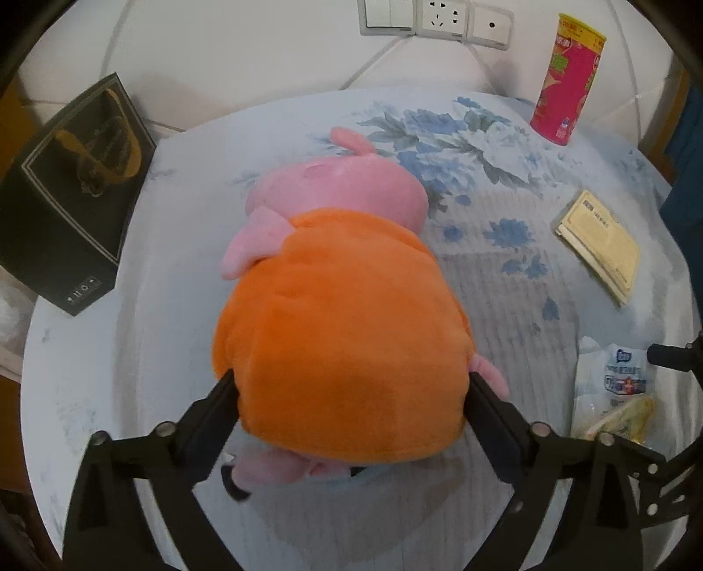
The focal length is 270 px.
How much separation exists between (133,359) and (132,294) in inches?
2.48

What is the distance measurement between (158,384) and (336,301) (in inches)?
6.40

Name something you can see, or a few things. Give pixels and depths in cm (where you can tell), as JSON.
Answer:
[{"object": "plush pig", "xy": [343, 343], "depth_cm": 8.5}, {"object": "black box", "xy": [70, 198]}]

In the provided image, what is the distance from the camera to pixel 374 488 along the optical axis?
0.401 ft

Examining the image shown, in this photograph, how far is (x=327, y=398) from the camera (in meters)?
0.081

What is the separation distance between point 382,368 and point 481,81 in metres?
0.504

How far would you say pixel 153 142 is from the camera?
29.4cm

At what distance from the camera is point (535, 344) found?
14.8 cm

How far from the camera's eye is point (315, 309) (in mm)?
90

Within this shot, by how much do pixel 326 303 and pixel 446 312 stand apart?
0.150 ft

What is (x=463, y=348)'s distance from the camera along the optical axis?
9.5 cm

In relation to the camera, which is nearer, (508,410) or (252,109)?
(508,410)

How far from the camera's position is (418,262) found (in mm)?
106

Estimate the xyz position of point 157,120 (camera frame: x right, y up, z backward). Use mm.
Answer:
(-332, 304, -301)

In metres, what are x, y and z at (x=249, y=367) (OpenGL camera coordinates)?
(-0.034, -0.024, -0.085)

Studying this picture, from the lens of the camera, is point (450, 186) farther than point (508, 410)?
Yes

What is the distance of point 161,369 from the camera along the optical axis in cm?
15.9

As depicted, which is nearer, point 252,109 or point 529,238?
point 529,238
